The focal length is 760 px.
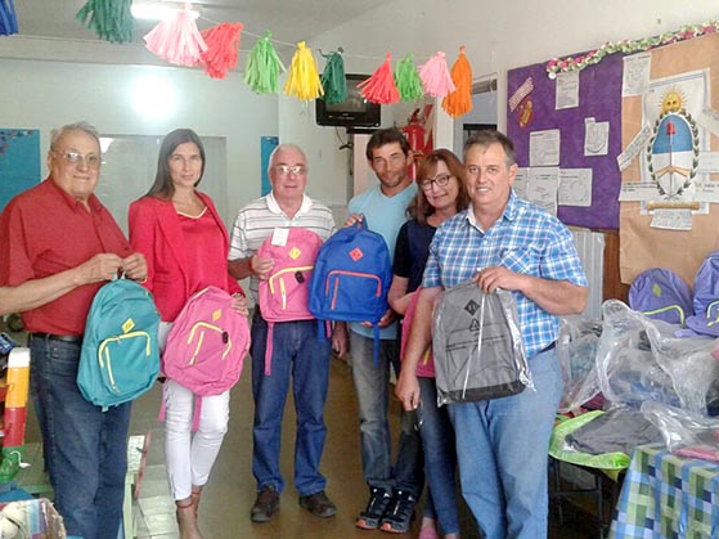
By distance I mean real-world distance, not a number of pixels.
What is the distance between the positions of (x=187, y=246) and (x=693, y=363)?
1751mm

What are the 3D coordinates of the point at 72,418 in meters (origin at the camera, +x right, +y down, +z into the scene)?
(-0.80, 0.42, 2.16)

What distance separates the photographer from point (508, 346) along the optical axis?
2.13 metres

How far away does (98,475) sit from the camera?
2253 mm

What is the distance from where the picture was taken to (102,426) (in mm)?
2265

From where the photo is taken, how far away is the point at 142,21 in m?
6.57

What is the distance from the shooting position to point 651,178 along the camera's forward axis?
3131 mm

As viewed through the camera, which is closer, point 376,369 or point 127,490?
point 127,490

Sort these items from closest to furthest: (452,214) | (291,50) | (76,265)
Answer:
(76,265)
(452,214)
(291,50)

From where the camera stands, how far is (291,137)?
26.1ft

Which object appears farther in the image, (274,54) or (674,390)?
(274,54)

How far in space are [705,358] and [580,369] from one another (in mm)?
536

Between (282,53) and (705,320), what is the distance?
20.9 feet

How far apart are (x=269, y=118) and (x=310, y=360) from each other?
245 inches

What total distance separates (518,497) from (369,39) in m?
4.49

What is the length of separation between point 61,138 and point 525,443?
1598 millimetres

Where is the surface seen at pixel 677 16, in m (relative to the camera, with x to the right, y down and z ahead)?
(1.27, -1.02, 3.01)

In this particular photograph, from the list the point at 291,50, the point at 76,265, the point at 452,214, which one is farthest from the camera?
the point at 291,50

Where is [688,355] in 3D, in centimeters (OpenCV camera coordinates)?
(111, 29, 252)

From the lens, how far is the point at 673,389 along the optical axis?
2550 mm

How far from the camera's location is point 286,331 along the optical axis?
3.00 meters

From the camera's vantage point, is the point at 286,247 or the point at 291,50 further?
the point at 291,50

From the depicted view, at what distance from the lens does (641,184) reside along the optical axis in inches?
126
